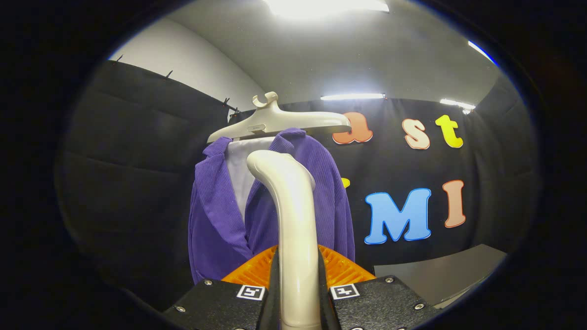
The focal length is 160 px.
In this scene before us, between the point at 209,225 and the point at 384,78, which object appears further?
the point at 384,78

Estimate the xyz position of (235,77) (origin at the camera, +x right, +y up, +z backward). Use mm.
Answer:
(-857, 1497, -1944)

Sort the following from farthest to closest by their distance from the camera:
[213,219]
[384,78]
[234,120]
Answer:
[384,78] > [234,120] > [213,219]

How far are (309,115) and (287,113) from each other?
5.4cm

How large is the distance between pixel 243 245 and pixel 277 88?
9.810 ft

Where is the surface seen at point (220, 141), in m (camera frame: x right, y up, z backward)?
(-0.169, 0.065, -0.349)

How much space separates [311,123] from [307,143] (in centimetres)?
6.4

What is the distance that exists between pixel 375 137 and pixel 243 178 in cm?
77.0

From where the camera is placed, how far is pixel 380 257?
0.56 metres

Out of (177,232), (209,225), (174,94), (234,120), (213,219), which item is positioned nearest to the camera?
(213,219)

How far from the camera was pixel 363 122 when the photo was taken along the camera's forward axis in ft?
2.83

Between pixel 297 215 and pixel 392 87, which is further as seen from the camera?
pixel 392 87

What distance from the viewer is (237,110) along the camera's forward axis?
52.82 inches

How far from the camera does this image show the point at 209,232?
0.27m

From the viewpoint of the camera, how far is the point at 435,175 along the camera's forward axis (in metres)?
0.60

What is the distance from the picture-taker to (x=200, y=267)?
252 mm

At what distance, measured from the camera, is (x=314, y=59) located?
185.8 centimetres

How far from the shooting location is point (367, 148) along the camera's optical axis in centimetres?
80.2

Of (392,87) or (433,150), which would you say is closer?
(433,150)

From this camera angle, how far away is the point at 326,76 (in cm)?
220.8

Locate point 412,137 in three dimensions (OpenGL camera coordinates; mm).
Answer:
(668, 196, -724)

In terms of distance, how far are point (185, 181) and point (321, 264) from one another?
928 mm

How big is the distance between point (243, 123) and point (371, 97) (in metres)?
0.93
